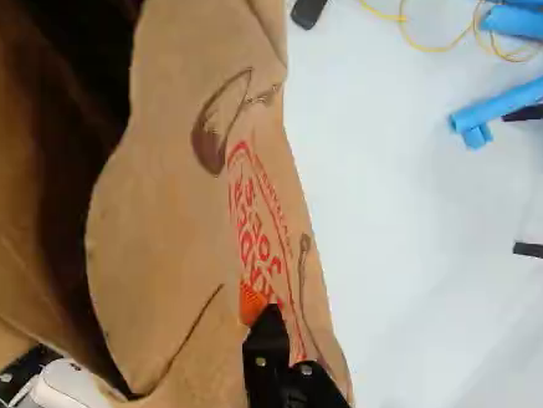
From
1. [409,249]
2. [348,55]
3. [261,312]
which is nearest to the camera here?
[261,312]

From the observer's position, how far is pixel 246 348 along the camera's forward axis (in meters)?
0.127

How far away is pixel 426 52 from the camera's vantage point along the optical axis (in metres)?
0.927

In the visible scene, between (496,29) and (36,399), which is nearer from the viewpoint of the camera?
(36,399)

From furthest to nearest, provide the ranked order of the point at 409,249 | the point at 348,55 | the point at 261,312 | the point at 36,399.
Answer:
the point at 409,249
the point at 348,55
the point at 36,399
the point at 261,312

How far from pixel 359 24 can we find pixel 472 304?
965 millimetres

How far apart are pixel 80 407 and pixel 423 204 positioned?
3.380ft

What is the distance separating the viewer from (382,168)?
953 millimetres

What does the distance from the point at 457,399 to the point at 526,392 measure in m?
0.297

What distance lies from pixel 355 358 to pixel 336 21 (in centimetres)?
104.7

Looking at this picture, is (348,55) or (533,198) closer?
(348,55)

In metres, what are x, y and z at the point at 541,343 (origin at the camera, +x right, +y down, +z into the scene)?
(1.015, 0.529, 1.152)

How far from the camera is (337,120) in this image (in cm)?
91.3

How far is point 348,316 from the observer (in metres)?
1.008

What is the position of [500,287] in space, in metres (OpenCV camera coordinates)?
(0.788, 0.295, 1.083)

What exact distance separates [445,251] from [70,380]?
3.604ft

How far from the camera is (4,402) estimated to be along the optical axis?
45.6cm

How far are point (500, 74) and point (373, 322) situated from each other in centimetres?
83.1

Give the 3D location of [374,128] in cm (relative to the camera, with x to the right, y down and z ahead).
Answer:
(29.2, -21.1, 93.4)

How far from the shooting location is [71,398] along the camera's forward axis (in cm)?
44.5

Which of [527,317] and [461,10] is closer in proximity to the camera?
[461,10]

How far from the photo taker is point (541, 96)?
0.879 meters

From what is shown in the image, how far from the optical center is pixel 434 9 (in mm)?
914
